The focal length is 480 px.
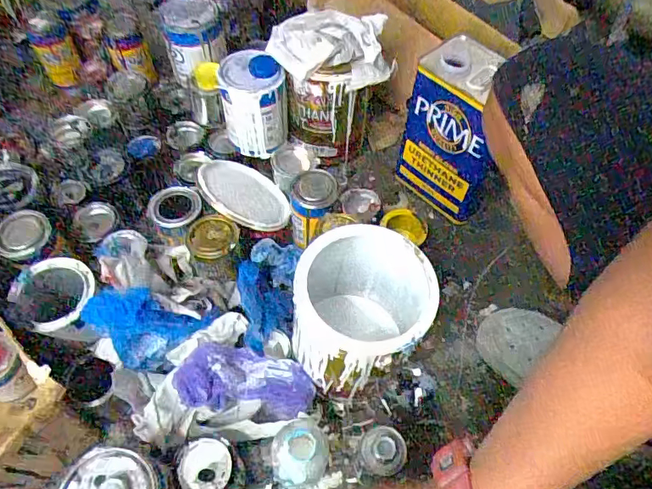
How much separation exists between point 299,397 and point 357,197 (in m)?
0.325

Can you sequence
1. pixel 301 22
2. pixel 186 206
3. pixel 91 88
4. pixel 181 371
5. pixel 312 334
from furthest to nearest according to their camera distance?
pixel 91 88, pixel 301 22, pixel 186 206, pixel 181 371, pixel 312 334

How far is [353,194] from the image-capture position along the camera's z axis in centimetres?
78.1

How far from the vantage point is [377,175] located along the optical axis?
89.7 cm

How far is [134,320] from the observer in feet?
1.910

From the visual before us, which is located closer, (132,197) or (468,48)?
(468,48)

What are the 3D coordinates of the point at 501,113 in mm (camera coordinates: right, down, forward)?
(162, -122, 447)

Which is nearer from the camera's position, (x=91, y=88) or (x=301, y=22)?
(x=301, y=22)

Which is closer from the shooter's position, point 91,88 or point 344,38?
point 344,38

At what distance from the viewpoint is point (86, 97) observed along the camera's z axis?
0.935 metres

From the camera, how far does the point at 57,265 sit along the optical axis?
635 millimetres

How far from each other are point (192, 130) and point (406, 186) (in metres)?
0.397

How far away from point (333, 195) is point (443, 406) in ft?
1.123

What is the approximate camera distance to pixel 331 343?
0.527 m

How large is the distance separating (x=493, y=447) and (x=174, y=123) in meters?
0.722

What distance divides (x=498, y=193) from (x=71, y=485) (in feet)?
2.204

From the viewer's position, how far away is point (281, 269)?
0.747 m

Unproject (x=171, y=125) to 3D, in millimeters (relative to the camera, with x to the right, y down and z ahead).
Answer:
(-269, -208, 839)

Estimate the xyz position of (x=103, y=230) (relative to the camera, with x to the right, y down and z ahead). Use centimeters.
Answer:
(-34.8, -2.1, 75.2)

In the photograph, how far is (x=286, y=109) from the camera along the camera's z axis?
782 mm

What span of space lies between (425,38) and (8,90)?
30.82 inches

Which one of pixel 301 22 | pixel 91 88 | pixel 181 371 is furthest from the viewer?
pixel 91 88

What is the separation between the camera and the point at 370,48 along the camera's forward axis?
73.6 centimetres
